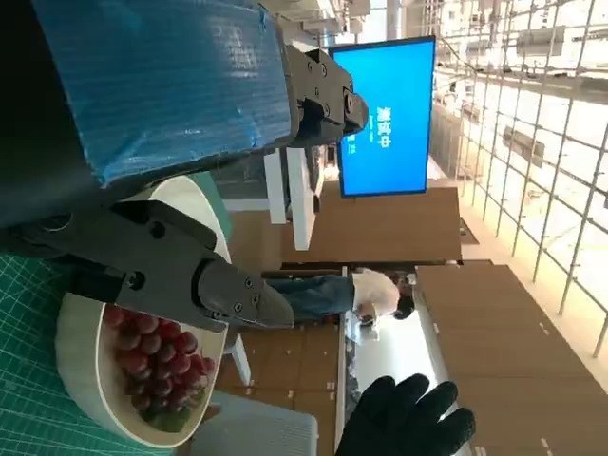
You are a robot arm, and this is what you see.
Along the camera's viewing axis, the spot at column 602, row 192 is 2.93 metres out.
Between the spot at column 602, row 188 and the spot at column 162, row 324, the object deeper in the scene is the spot at column 602, row 188.
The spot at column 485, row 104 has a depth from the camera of 4.30 metres.
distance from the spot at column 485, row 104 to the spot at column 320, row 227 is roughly 2.58 metres
